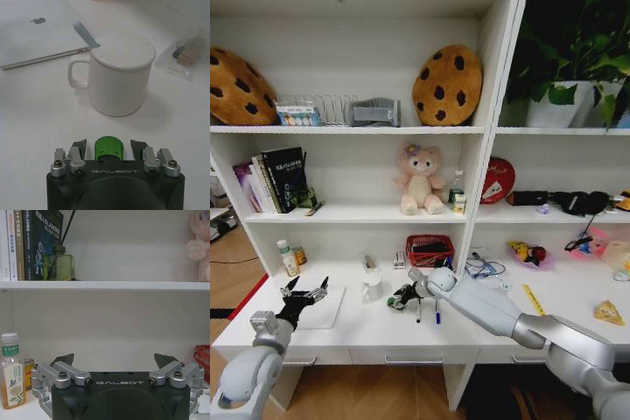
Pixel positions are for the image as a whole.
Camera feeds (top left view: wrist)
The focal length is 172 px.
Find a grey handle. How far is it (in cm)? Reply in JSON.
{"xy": [85, 34], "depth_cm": 20.7}
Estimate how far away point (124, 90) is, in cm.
22.5
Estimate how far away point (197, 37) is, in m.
0.41
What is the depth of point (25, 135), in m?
0.24
